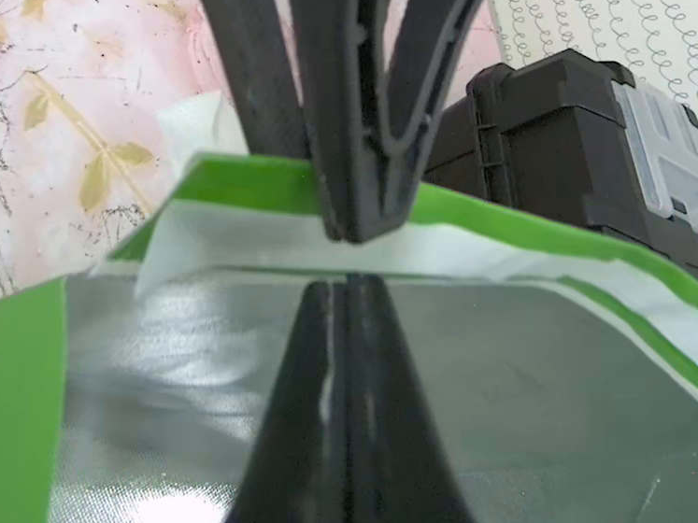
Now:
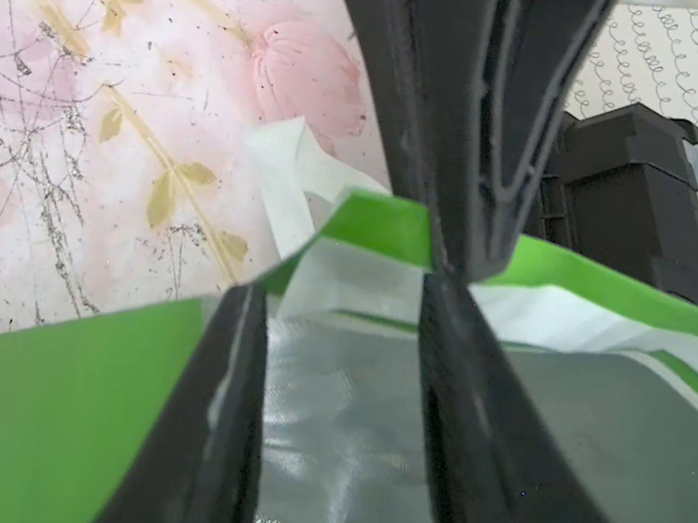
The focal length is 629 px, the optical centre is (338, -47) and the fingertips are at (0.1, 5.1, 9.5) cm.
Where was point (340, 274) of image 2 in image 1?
[206, 234]
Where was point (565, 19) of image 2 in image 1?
out of view
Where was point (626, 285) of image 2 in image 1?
[521, 220]
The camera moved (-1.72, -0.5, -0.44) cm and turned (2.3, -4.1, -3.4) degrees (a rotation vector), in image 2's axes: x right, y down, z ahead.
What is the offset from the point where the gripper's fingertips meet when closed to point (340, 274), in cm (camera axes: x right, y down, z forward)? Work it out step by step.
Same point in image 1: (206, 234)
Lens distortion: small
Corrected for the turn = (206, 234) rotated by (-2.3, 4.1, 3.4) degrees = (233, 254)
Disparity in x = 233 − 340 = -107 px
Pixels from centre = 233 − 338 = -105 px
Depth = (focal length × move right − pixels from centre × move ahead) / disparity = (629 × (-1.72) − (-105) × (-0.44)) / (-107) = (-1081.88 − 46.2) / (-107) = -1128.08 / (-107) = 10.5 cm
Right of the camera ≈ 0.0 cm
Down from the camera ≈ 5.1 cm
Offset = (right, down, depth) − fingertips = (0.0, 5.1, 10.5) − (0.1, 5.1, 9.5) = (-0.1, 0.0, 1.0) cm
If I closed now, would that point be between the fingertips? maybe
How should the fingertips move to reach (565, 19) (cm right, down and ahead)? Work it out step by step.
Same point in image 1: out of view, so can't triangulate
Depth by eye ≈ 11.4 cm
Right of the camera = (x − centre x) × depth / focal length = (565 − 338) × 11.4 / 629 = 4.1 cm
Down from the camera = (y − centre y) × depth / focal length = (19 − (-47)) × 11.4 / 629 = 1.2 cm
Offset = (right, down, depth) − fingertips = (4.1, 1.2, 11.4) − (0.1, 5.1, 9.5) = (4.0, -3.9, 1.9) cm
If I closed now, would that point be between the fingertips? no
